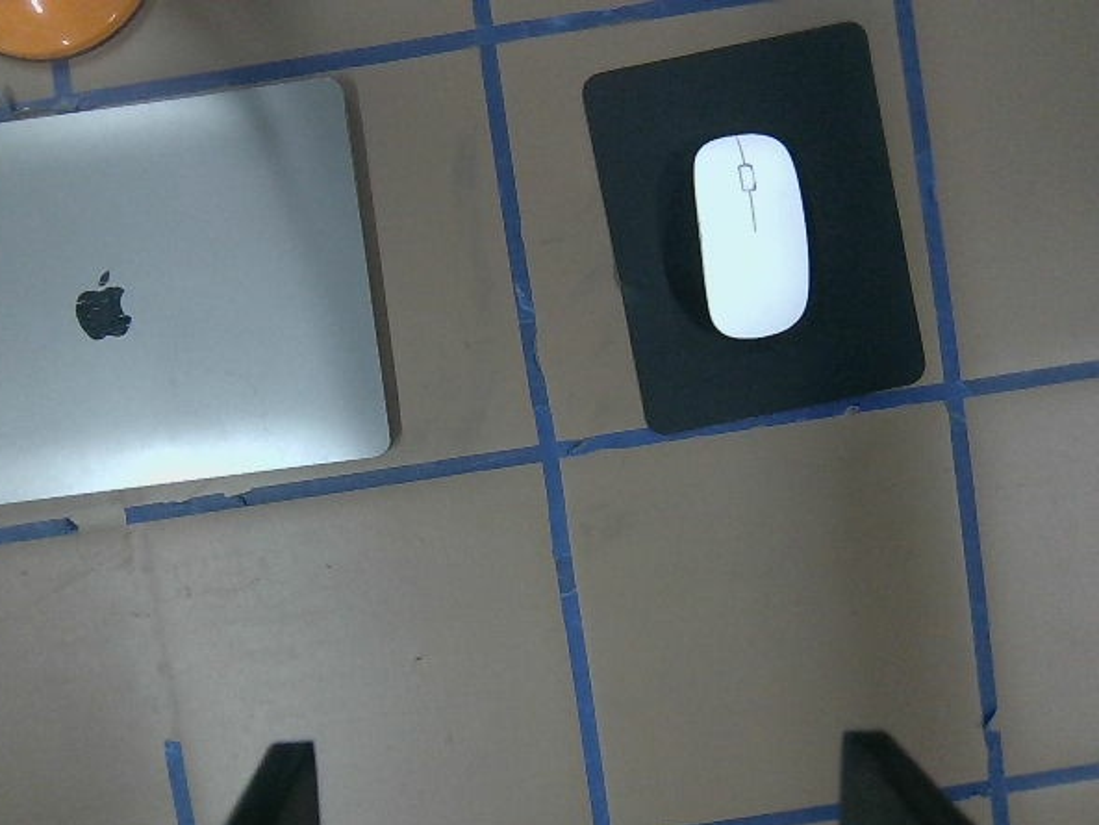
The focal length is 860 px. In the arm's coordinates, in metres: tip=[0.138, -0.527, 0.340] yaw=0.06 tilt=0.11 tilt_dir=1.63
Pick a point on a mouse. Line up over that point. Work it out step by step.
Mouse: pixel (751, 217)
Where the gripper would land: (534, 545)
Offset right in the picture ≈ 0.123 m
Offset up in the picture ≈ 0.179 m
Picture right, in the arm's axes = (cos(yaw), sin(yaw)) = (cos(0.06), sin(0.06)) = (0.998, 0.060)
Picture up, in the arm's axes = (-sin(yaw), cos(yaw)) = (-0.060, 0.998)
Move = offset right × picture right + offset up × picture up = 0.123 × (0.998, 0.060) + 0.179 × (-0.060, 0.998) = (0.112, 0.186) m
Goal = tip + move = (0.138, -0.527) + (0.112, 0.186) = (0.250, -0.341) m
Distance to move = √(0.112² + 0.186²) = 0.217 m
Lined up already (within 0.02 m)? 0.217 ≥ 0.02, so no
